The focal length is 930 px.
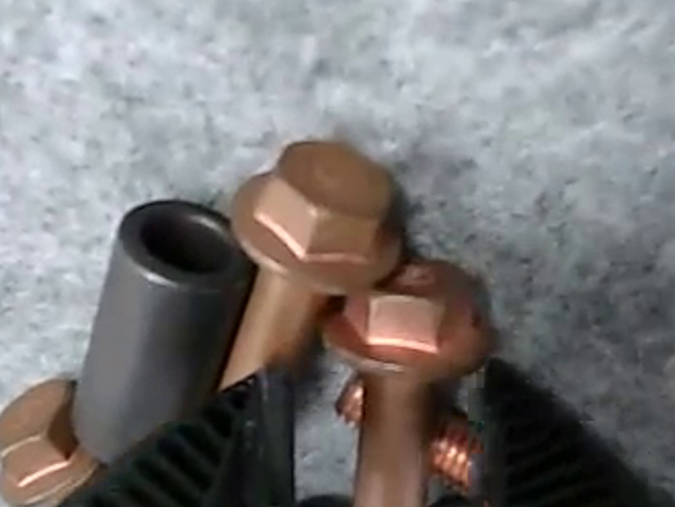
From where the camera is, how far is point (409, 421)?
0.112m

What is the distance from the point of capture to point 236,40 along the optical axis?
0.344 feet

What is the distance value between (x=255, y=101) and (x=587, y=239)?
0.142 ft

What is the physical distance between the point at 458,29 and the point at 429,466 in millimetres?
54

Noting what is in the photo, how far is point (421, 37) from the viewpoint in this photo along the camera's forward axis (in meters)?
0.102

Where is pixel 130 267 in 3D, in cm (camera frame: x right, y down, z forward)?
(-2.4, 0.2, 10.7)

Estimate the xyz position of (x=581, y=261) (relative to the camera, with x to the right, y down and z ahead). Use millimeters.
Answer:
(30, 1, 115)

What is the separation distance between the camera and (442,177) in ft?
0.364

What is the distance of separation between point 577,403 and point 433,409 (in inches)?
0.96

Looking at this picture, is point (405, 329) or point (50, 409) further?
point (50, 409)

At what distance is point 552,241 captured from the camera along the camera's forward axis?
0.114 metres

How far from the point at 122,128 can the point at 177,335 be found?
0.086ft

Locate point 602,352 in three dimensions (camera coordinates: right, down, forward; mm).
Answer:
(34, 13, 122)

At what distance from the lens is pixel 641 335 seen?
11.9cm

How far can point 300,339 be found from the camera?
11.6 centimetres

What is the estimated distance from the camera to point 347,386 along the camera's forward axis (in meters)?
0.123

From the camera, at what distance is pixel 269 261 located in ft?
0.334

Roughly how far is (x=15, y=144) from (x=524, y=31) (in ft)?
0.208
